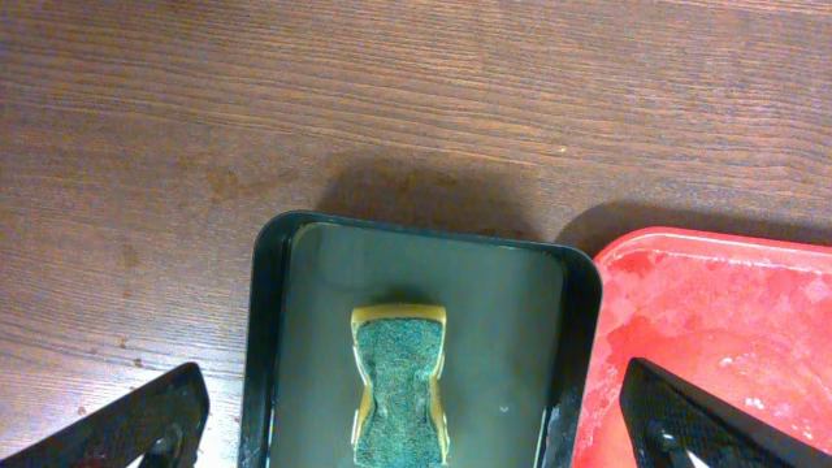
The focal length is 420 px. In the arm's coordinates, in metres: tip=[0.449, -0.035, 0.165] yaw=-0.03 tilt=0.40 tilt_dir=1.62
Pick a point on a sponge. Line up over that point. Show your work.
Sponge: at (399, 433)
Where the gripper would land: (424, 274)
Error right in the picture ≈ -0.013 m
Error up in the picture ≈ -0.089 m
Picture right, in the arm's axes = (cos(yaw), sin(yaw)) = (cos(-0.03), sin(-0.03)) = (1.000, -0.030)
Picture up, in the arm's axes = (-sin(yaw), cos(yaw)) = (0.030, 1.000)
Move = error right × picture right + error up × picture up = -0.013 × (1.000, -0.030) + (-0.089) × (0.030, 1.000) = (-0.016, -0.089) m
Goal = tip + move = (0.449, -0.035) + (-0.016, -0.089) = (0.433, -0.124) m
Distance to move = √((-0.016)² + (-0.089)²) = 0.090 m
Lined up to begin with (within 0.02 m)? 0.090 ≥ 0.02, so no
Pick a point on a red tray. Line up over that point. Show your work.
Red tray: at (718, 303)
Where the gripper would land: (424, 274)
Error right in the picture ≈ 0.186 m
Error up in the picture ≈ -0.015 m
Picture right, in the arm's axes = (cos(yaw), sin(yaw)) = (cos(-0.03), sin(-0.03)) = (1.000, -0.030)
Picture up, in the arm's axes = (-sin(yaw), cos(yaw)) = (0.030, 1.000)
Move = error right × picture right + error up × picture up = 0.186 × (1.000, -0.030) + (-0.015) × (0.030, 1.000) = (0.186, -0.021) m
Goal = tip + move = (0.449, -0.035) + (0.186, -0.021) = (0.635, -0.056) m
Distance to move = √(0.186² + (-0.021)²) = 0.187 m
Lined up to begin with (within 0.02 m)? 0.187 ≥ 0.02, so no
